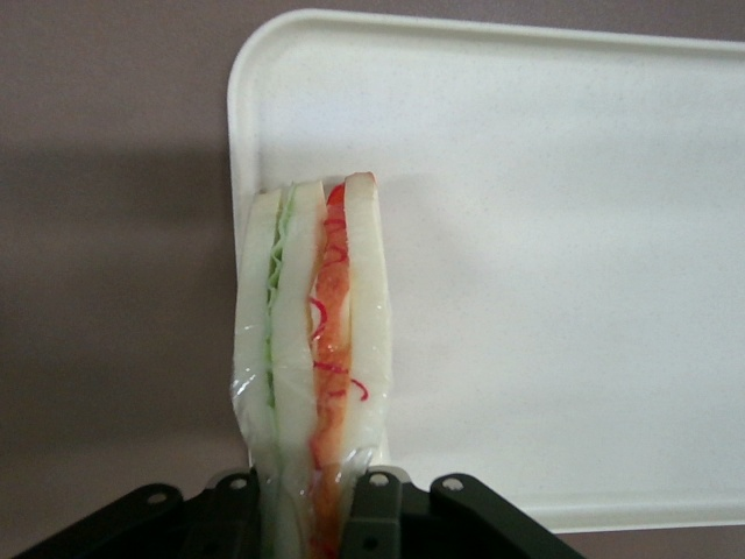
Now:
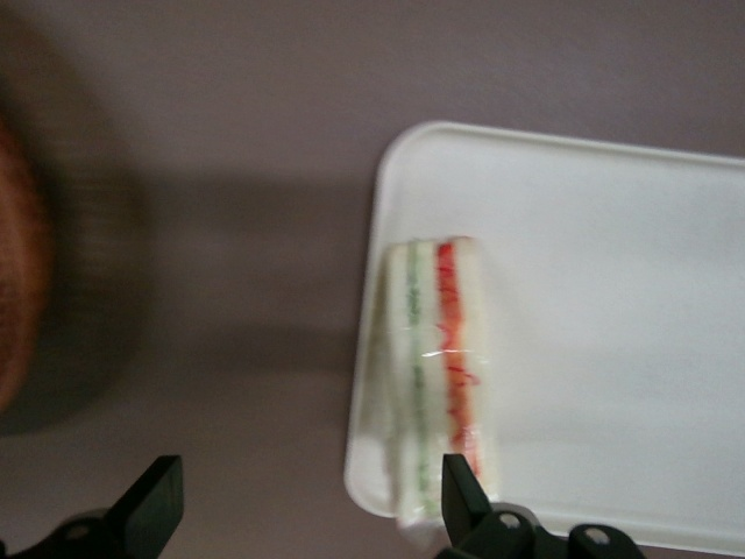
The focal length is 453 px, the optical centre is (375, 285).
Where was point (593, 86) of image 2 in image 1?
out of view
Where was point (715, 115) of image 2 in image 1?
out of view
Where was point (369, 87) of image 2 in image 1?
out of view
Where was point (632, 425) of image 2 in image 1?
[591, 397]
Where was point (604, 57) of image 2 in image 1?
out of view
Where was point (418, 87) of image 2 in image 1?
out of view
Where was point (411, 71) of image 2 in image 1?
out of view
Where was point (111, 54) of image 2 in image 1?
out of view
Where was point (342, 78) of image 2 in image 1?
out of view
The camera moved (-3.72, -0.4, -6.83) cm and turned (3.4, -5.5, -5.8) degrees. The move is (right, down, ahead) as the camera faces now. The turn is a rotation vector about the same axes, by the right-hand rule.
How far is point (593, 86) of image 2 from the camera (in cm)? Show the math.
Same point in image 1: out of view, so can't triangulate
Depth by eye: about 24.8 cm
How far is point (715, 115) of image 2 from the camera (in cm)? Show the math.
Same point in image 1: out of view, so can't triangulate
Depth by eye: about 25.1 cm
